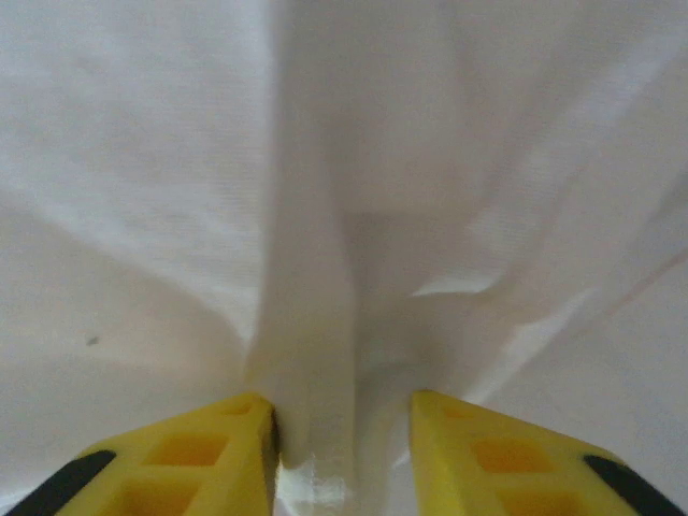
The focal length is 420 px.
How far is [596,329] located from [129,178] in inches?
3.93

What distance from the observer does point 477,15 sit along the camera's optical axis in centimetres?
6.3

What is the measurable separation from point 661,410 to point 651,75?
3.39 inches

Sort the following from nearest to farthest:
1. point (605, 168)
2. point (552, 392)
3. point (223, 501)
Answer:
point (223, 501)
point (605, 168)
point (552, 392)

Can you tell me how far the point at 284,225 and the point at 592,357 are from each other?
0.08 meters

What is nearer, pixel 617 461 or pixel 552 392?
pixel 617 461

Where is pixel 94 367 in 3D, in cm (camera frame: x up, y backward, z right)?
(-2.3, -8.9, -5.3)

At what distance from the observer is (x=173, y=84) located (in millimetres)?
64

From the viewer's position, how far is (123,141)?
0.222 ft

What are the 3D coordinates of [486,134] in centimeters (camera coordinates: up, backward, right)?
(2.1, -7.2, 2.5)

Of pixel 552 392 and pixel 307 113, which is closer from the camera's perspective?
pixel 307 113

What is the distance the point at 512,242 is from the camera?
83 millimetres

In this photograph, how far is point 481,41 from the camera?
6.5 cm

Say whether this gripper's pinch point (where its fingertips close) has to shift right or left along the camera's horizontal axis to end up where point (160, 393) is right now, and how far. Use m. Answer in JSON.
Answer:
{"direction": "left", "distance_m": 0.042}

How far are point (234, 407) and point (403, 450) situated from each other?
1.95 inches

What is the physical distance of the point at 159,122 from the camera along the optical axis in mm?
67

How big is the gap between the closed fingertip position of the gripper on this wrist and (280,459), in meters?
0.02

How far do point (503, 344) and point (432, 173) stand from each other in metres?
0.05

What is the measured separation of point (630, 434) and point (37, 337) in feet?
0.48

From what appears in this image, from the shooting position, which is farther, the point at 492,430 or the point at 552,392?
the point at 552,392

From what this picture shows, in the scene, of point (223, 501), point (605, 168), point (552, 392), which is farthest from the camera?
point (552, 392)

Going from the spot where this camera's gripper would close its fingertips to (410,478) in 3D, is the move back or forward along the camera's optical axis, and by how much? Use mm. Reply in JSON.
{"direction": "forward", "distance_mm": 19}

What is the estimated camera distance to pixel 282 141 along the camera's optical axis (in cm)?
6.9

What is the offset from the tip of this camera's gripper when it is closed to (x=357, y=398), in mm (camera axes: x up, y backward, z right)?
(2, -2, 2)

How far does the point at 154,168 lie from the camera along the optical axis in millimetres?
70

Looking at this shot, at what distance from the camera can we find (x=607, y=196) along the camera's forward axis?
0.257ft

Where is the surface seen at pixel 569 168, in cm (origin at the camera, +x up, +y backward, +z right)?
(1.6, -7.5, 4.1)
